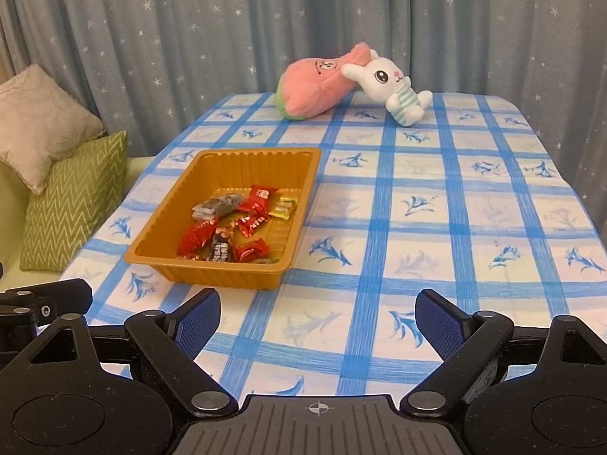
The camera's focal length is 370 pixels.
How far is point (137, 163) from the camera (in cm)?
115.6
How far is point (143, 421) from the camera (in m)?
0.05
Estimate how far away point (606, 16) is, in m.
0.72
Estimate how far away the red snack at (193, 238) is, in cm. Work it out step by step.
Actual size ~ 7.4 cm
Edges: (178, 254), (215, 217)
Apparent size = sqrt((215 - 178)**2 + (254 - 217)**2) = 52 px
Distance from the camera = focal length * actual size / apparent size = 370 * 7.4 / 52 = 52.7 cm
